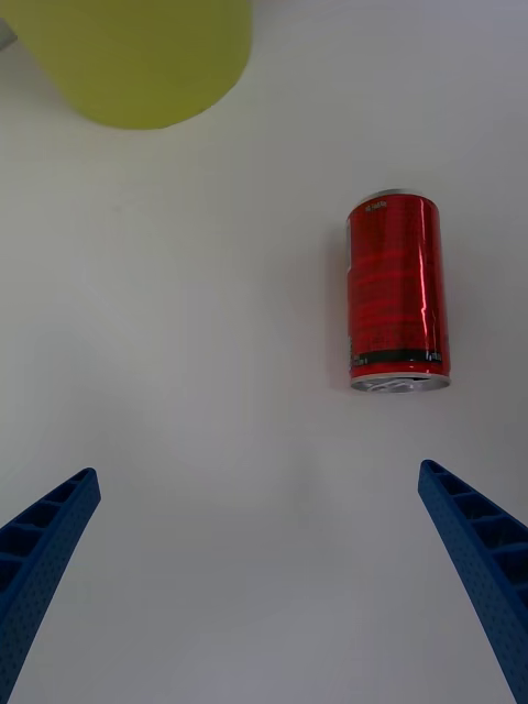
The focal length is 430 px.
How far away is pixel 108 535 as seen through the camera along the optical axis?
0.246 metres

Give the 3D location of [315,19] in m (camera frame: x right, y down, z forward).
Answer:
(0.041, -0.258, 0.330)

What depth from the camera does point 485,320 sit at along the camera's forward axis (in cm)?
26.0

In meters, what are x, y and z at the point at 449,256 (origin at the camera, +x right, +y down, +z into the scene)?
(0.118, -0.062, 0.272)

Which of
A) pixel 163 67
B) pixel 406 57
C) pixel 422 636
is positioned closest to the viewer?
pixel 422 636

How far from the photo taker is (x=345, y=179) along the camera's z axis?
293mm

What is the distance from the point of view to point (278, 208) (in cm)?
29.2

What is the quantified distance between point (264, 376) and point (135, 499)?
104mm

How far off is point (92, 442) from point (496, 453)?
234 mm

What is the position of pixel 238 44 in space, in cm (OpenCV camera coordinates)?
(-1.7, -21.3, 29.5)

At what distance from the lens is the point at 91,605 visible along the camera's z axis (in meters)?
0.237

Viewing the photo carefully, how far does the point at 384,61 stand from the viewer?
0.315m

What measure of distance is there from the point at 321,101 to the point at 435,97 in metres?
0.079

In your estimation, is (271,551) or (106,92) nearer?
(271,551)

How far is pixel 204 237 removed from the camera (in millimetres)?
292

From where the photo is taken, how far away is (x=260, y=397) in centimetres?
25.9

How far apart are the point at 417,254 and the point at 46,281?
23.8 cm

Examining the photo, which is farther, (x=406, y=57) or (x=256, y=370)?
(x=406, y=57)

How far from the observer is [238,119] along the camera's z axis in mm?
314

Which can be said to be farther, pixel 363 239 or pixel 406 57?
pixel 406 57

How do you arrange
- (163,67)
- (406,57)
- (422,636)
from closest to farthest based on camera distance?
(422,636) → (163,67) → (406,57)

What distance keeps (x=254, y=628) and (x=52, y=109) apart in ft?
1.254

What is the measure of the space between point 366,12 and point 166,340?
29.3 cm
